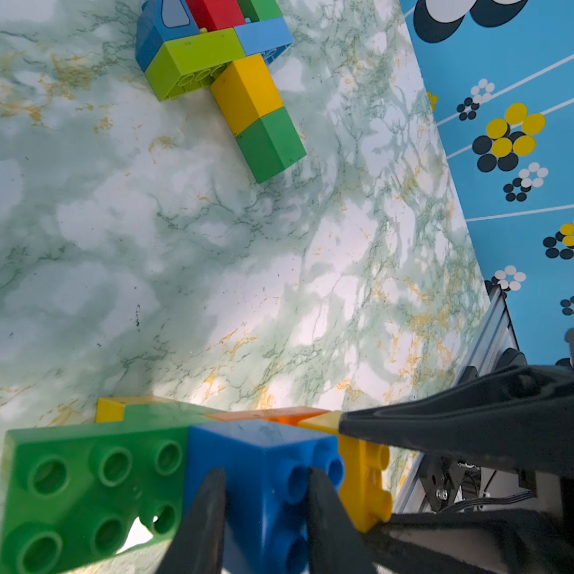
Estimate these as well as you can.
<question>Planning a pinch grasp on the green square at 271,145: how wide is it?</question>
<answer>4.3 centimeters</answer>
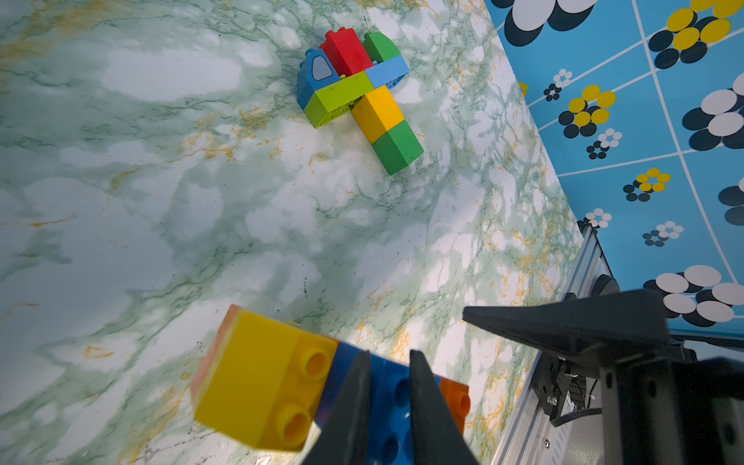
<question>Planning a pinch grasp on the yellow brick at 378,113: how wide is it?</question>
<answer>4.3 centimeters</answer>
